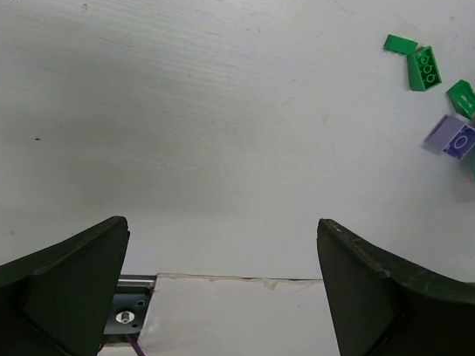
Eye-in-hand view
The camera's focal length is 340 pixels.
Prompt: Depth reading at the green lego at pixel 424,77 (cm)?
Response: Approx. 27.8 cm

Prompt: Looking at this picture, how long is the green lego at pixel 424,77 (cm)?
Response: Approx. 3.2 cm

